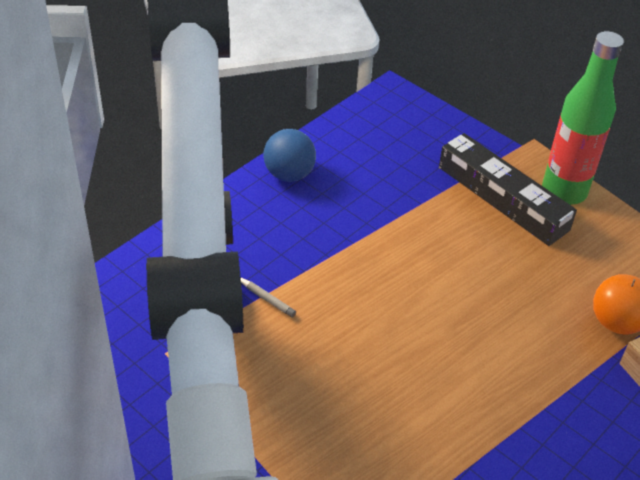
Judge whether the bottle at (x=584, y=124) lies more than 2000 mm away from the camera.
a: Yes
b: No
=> b
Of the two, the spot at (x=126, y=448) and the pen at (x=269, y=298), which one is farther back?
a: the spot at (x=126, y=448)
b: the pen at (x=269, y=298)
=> b
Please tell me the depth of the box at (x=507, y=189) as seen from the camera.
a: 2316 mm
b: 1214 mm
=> b
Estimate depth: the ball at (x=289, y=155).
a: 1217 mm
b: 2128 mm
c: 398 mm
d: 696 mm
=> a
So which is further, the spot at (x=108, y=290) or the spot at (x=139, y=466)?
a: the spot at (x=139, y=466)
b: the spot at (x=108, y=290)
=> b
